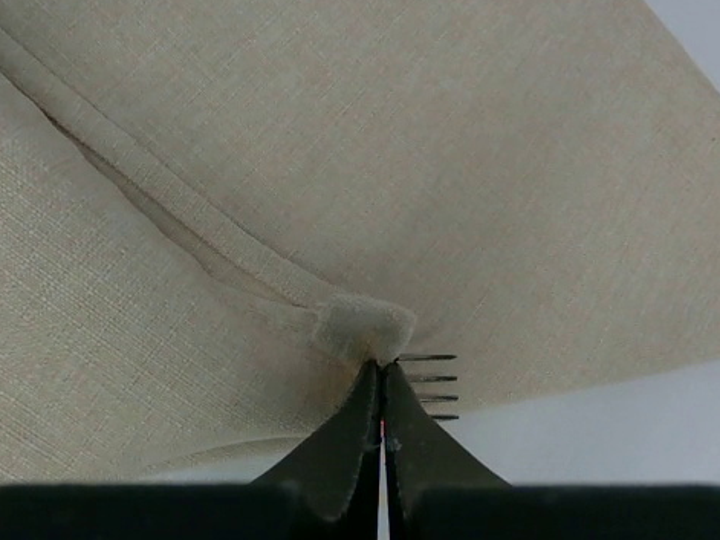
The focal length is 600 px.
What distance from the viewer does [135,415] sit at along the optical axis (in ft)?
0.496

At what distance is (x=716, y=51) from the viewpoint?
255mm

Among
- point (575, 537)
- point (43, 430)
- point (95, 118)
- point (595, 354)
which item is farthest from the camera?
point (595, 354)

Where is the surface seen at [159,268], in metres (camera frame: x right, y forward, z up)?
(-0.052, 0.157, 0.000)

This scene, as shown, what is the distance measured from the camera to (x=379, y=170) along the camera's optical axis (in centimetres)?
20.0

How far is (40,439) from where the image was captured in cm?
14.5

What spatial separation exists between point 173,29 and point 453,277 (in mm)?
118

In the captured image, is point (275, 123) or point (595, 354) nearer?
point (275, 123)

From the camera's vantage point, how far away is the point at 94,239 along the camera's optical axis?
150 mm

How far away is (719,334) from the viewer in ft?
0.818

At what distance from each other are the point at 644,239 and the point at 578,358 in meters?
0.057

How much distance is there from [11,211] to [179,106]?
0.058 m

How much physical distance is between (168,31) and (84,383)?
0.104m

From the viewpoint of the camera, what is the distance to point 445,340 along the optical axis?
206 mm

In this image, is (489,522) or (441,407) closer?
(489,522)

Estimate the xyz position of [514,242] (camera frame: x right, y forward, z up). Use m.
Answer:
(0.056, 0.216, 0.010)

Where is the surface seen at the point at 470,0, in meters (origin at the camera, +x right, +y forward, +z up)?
(0.040, 0.214, 0.096)

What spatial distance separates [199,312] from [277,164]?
0.184 ft

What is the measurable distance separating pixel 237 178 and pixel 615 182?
146 mm

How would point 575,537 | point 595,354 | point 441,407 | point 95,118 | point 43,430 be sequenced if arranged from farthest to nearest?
point 595,354, point 441,407, point 95,118, point 43,430, point 575,537

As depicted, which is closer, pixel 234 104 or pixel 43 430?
pixel 43 430

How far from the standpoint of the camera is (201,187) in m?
0.182

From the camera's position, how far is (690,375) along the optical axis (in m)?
0.244
